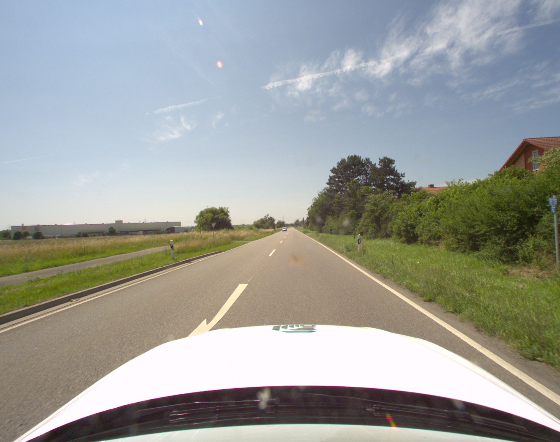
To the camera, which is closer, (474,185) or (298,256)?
(298,256)

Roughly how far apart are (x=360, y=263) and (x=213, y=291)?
6.04 m

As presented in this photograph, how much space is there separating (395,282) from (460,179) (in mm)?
15234

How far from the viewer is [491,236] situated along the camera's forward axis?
355 inches

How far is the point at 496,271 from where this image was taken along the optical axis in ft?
25.0

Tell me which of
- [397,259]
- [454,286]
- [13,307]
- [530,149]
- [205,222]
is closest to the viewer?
[454,286]

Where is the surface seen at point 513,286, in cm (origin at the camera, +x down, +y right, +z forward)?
(136, 491, 539)

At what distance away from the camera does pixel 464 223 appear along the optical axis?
11056 millimetres

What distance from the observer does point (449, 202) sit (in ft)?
46.2

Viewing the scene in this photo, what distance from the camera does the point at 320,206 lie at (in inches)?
2496

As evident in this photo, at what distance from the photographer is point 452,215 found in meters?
11.6

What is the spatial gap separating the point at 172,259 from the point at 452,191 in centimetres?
1755

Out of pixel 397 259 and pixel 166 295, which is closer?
pixel 166 295

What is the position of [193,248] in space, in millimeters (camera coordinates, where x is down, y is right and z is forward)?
(1879, -5966, 18863)

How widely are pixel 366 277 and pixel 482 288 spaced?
8.97ft

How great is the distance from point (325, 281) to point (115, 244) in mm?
22727

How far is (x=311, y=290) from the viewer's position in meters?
6.23

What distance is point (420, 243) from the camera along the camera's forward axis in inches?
665

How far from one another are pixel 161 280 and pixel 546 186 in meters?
12.9

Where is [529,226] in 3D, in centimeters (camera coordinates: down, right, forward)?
(17, 818, 840)

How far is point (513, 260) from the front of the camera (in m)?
8.45

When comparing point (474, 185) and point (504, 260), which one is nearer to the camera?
point (504, 260)

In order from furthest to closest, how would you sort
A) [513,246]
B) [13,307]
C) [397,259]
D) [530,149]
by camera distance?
[530,149] → [397,259] → [513,246] → [13,307]
